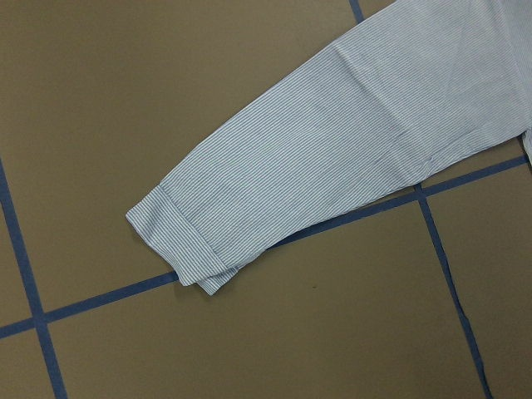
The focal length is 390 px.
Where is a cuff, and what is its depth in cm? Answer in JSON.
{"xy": [158, 220], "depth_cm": 37.5}
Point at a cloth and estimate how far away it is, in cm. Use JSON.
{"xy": [424, 86], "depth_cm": 43.9}
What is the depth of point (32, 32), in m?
0.38
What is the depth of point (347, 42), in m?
0.43
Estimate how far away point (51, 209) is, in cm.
36.2
